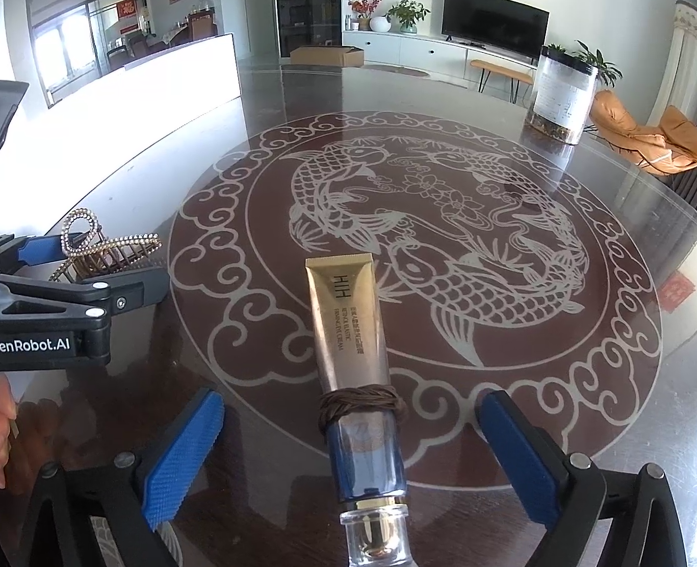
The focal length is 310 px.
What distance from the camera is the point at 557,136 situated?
1.023 feet

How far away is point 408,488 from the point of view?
9.5cm

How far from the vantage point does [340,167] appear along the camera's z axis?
0.755 feet

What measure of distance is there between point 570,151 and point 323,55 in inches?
112.01

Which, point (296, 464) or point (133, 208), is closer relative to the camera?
point (296, 464)

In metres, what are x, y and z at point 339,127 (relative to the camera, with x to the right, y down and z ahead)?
(-0.009, -0.156, 0.286)

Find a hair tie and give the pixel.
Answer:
(361, 399)

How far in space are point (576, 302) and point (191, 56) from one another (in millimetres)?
453

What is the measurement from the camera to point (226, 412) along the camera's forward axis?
0.114m

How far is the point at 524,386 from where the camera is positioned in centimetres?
11.9

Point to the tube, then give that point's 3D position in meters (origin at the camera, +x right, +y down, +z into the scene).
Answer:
(351, 341), at (0.001, 0.020, 0.110)

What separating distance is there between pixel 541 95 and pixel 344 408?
0.432m

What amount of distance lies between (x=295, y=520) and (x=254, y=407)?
1.92 inches

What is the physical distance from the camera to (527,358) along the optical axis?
0.419ft

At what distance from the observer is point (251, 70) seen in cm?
54.2

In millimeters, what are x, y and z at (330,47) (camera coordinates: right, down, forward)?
(-161, -2177, 2275)

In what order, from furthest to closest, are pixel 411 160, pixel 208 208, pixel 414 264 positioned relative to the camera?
pixel 411 160 → pixel 208 208 → pixel 414 264

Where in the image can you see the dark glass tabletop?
(445, 121)

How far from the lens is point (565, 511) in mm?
42

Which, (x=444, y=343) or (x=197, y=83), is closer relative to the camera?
(x=444, y=343)
